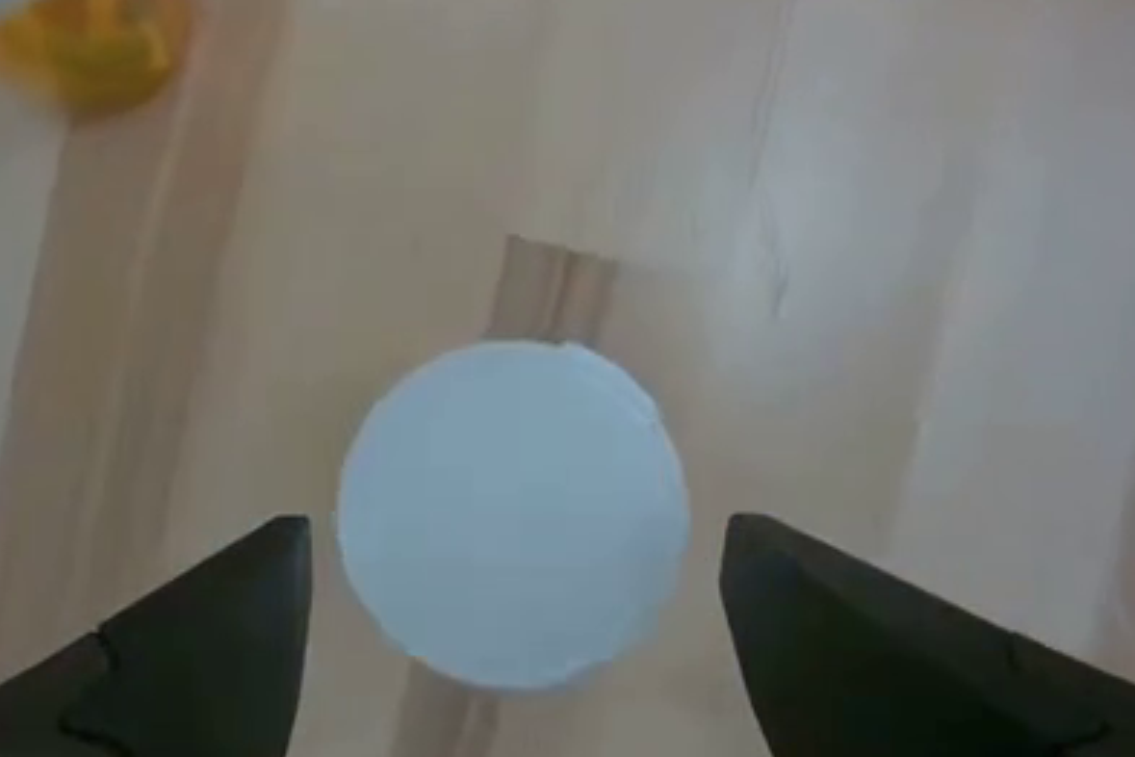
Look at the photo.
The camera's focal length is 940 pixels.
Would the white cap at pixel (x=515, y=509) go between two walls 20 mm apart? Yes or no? no
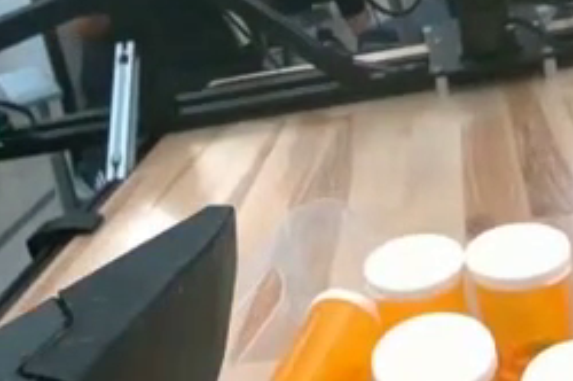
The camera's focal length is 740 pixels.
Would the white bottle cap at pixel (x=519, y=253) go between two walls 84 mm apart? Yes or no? yes
